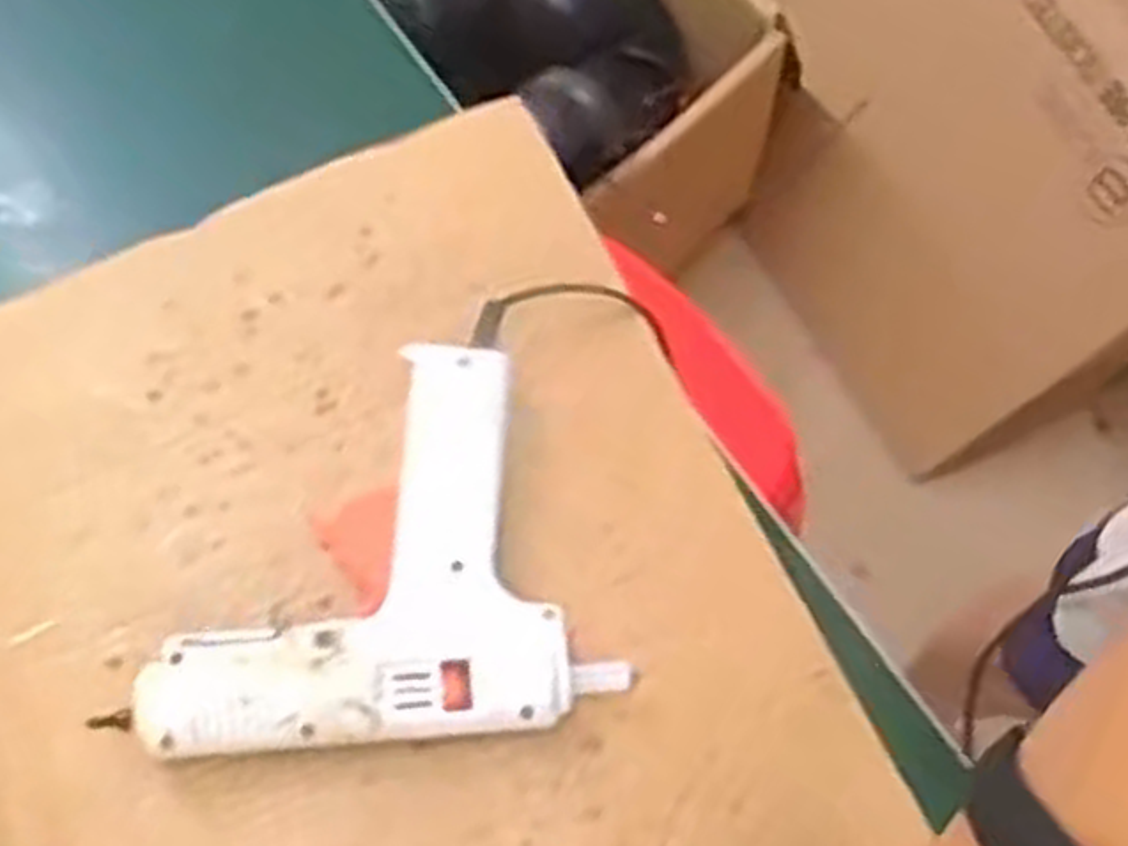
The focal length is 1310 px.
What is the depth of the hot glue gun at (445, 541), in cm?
54.7
